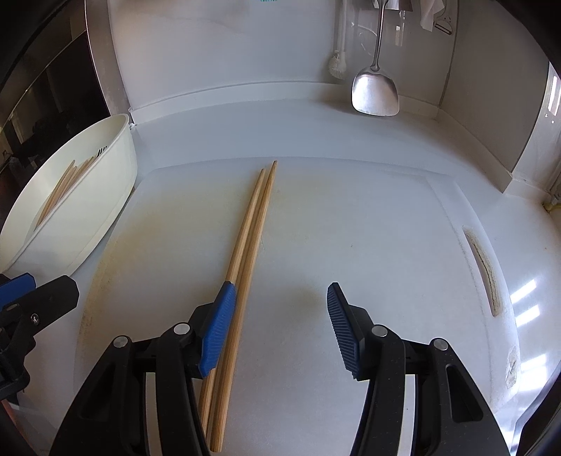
Out of the point at (245, 261) and the point at (361, 142), which is closer in? Answer: point at (245, 261)
Need to know the nearer one: the point at (278, 356) or the point at (144, 233). Answer: point at (278, 356)
How far does the point at (327, 306) lie from the point of view of this shot, in inches? Answer: 4.6
For this image, determine the depth of the point at (148, 200). (Unit: inches) Answer: 7.4
Camera distance of the point at (272, 133), in inches? Answer: 10.7
What's the 3D distance the point at (245, 261) to the point at (327, 306), in inches? Answer: 2.4
